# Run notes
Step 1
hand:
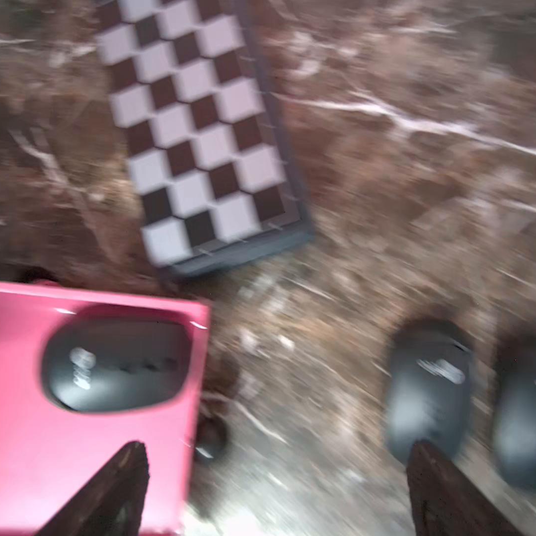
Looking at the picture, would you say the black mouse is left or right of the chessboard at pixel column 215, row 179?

Right.

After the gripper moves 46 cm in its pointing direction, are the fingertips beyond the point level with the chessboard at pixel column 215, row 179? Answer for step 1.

Yes.

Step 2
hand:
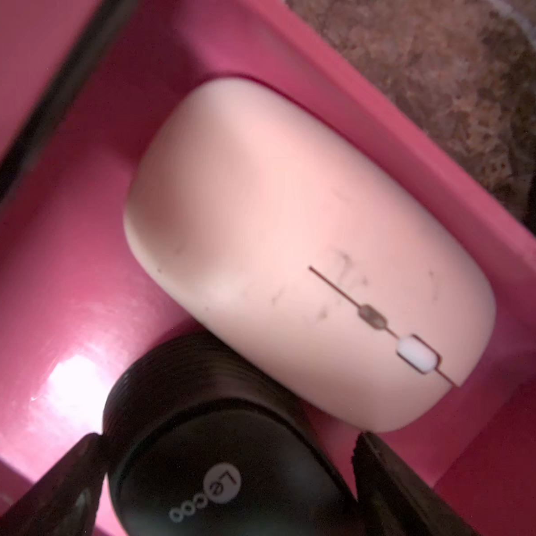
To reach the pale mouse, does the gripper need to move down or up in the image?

Up.

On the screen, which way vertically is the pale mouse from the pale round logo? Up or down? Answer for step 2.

Up.

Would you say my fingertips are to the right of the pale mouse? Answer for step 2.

No.

